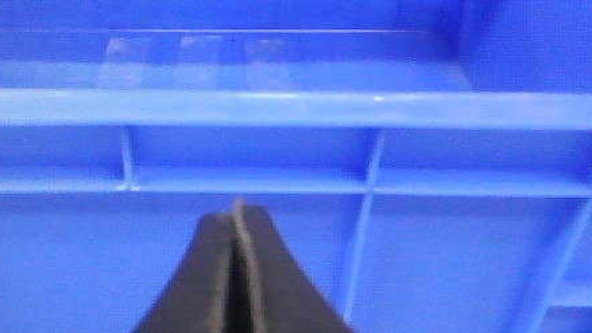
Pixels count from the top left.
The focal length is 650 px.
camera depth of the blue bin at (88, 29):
47.7 centimetres.
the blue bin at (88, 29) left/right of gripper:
Left.
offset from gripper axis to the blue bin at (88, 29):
Left 10.0 centimetres, down 6.1 centimetres.
